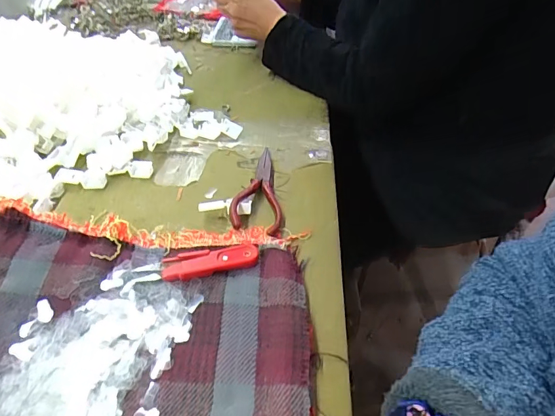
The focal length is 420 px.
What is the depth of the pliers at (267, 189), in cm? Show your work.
Edge pixels: (263, 151), (279, 234)
Physical size across the view ≈ 9.5 cm
Size in the image = √((279 - 263)² + (234 - 151)²) = 85 px
Depth = focal length × physical size / size in the image = 420 × 9.5 / 85 = 46.9 cm
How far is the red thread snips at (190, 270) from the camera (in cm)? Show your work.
Edge pixels: (126, 282), (258, 257)
Physical size across the view ≈ 12.0 cm
Size in the image = √((258 - 126)² + (282 - 257)²) = 134 px
Depth = focal length × physical size / size in the image = 420 × 12.0 / 134 = 37.6 cm
